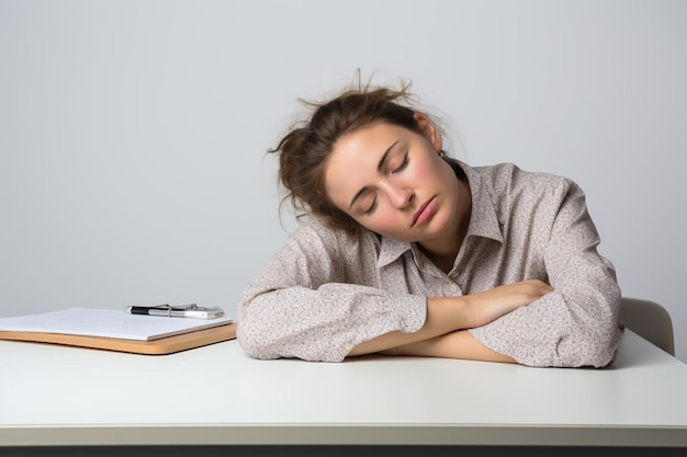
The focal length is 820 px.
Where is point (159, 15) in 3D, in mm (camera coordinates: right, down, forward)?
(-754, -873, 3359)

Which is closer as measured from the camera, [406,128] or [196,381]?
[196,381]

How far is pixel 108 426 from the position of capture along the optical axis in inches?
34.0

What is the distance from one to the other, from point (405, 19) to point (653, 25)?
3.00 ft

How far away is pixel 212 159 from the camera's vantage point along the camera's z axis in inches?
131

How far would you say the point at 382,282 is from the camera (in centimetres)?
168

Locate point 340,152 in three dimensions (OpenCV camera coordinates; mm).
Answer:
(-5, -143, 1545)

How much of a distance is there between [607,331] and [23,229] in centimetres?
293

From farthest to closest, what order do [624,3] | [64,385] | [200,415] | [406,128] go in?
[624,3]
[406,128]
[64,385]
[200,415]

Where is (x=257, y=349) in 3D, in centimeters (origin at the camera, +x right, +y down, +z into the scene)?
(-14, 19, 129)

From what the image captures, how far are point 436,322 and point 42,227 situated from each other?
2662 mm

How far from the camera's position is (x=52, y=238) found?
3496mm

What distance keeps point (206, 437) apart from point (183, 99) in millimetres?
2645

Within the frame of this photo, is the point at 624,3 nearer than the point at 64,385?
No

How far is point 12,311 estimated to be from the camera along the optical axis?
358 cm

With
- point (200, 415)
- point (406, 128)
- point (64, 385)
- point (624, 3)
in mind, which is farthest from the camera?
point (624, 3)

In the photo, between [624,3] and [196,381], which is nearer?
[196,381]

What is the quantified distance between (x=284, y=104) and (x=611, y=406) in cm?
250

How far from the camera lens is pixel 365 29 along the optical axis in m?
3.20

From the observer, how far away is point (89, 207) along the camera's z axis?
3459mm

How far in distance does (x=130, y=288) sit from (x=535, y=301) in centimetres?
249

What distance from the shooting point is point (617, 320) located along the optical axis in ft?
4.14

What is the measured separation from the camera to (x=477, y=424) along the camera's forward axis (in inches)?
33.3
